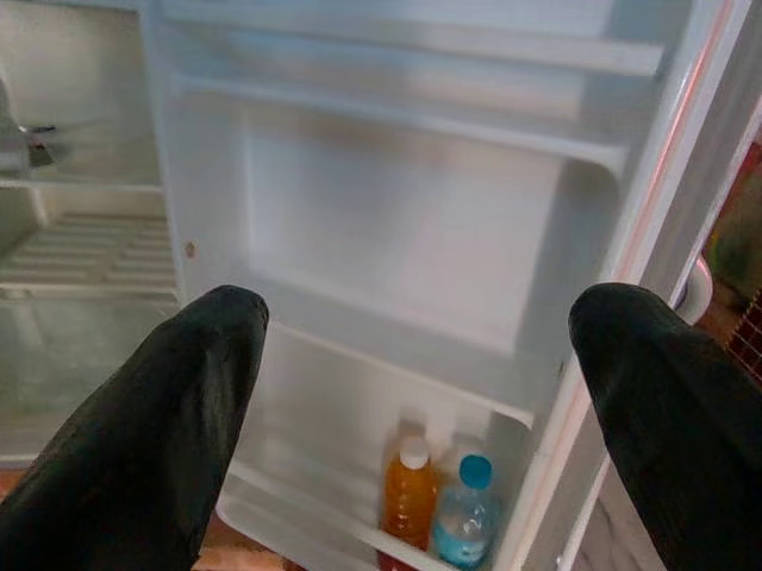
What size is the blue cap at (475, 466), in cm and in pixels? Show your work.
Physical size ≈ 3.0 cm
Edges: (472, 488), (478, 455)
Size in pixels = sqrt((478 - 472)^2 + (488 - 455)^2) = 34 px
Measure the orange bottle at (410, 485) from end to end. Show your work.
Physical size ≈ 10.5 cm
Edges: (406, 541), (415, 437)
Size in pixels = sqrt((415 - 406)^2 + (541 - 437)^2) = 104 px
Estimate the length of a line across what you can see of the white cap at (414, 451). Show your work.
Physical size ≈ 3.5 cm
Edges: (414, 437), (414, 469)
Size in pixels = 469 - 437 = 32 px
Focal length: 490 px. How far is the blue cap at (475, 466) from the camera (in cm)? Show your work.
Distance = focal length * physical size / size in pixels = 490 * 3.0 / 34 = 43.2 cm
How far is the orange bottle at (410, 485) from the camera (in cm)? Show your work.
Distance = focal length * physical size / size in pixels = 490 * 10.5 / 104 = 49.5 cm
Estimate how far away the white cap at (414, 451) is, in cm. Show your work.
Distance = focal length * physical size / size in pixels = 490 * 3.5 / 32 = 53.6 cm
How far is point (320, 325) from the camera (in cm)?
42.4
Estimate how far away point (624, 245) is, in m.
0.278
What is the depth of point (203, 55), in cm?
33.3
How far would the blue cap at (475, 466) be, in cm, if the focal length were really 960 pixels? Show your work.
Distance = focal length * physical size / size in pixels = 960 * 3.0 / 34 = 84.7 cm
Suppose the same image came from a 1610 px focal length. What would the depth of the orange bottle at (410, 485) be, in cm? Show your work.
Distance = focal length * physical size / size in pixels = 1610 * 10.5 / 104 = 162.5 cm
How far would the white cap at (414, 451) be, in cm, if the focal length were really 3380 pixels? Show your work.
Distance = focal length * physical size / size in pixels = 3380 * 3.5 / 32 = 369.7 cm
